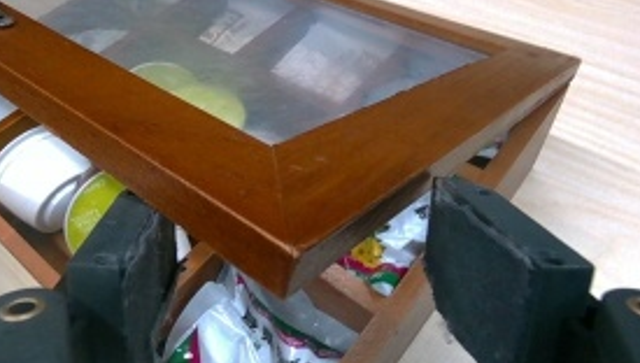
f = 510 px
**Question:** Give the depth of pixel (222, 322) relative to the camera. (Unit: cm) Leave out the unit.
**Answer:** 16.5

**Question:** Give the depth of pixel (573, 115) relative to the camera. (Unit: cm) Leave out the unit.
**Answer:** 28.2

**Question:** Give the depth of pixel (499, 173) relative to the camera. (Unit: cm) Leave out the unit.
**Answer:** 18.7

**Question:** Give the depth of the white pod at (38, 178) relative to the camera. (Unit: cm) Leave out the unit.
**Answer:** 21.1

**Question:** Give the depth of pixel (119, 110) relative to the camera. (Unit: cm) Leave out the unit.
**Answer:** 9.1

